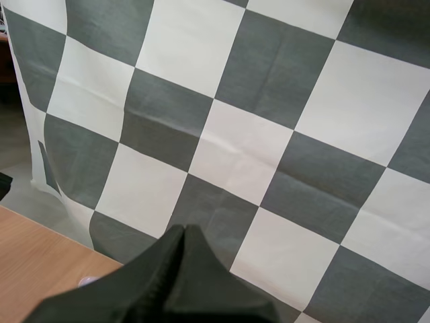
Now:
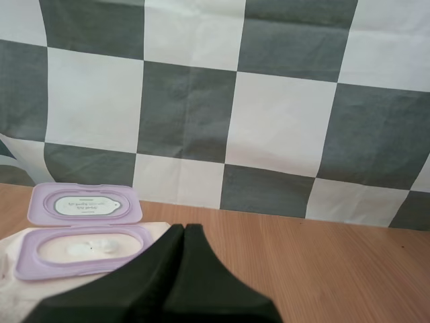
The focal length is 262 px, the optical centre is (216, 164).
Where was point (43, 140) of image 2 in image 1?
[94, 208]
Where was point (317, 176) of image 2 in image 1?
[303, 311]
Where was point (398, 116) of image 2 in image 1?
[386, 292]
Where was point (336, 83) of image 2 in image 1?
[338, 245]
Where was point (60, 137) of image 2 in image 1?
[106, 209]
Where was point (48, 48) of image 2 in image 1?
[119, 144]
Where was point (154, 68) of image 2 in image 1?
[194, 181]
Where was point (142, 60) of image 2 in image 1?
[187, 173]
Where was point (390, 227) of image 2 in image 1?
out of view
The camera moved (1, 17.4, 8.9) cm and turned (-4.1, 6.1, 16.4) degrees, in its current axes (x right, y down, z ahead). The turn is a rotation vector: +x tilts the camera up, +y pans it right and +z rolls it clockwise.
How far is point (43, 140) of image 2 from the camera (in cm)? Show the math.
Same point in image 1: (94, 208)
Lens distortion: small
With the camera's turn undone = (94, 208) rotated by (4.1, -6.1, -16.4) degrees = (76, 229)
Shift in y = 229 - 140 = 89 px
Pixels from centre = 229 - 164 = 65 px
Depth = (focal length * move down - pixels from centre * move ahead) / shift = (262 * 17.4 - 65 * 8.9) / 89 = (4558.8 - 578.5) / 89 = 3980.3 / 89 = 44.7 cm
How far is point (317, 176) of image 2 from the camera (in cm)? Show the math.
Same point in image 1: (303, 311)
Lens distortion: small
With the camera's turn undone = (303, 311) rotated by (4.1, -6.1, -16.4) degrees = (303, 259)
Shift in y = 259 - 176 = 83 px
Pixels from centre = 259 - 164 = 95 px
Depth = (focal length * move down - pixels from centre * move ahead) / shift = (262 * 17.4 - 95 * 8.9) / 83 = (4558.8 - 845.5) / 83 = 3713.3 / 83 = 44.7 cm
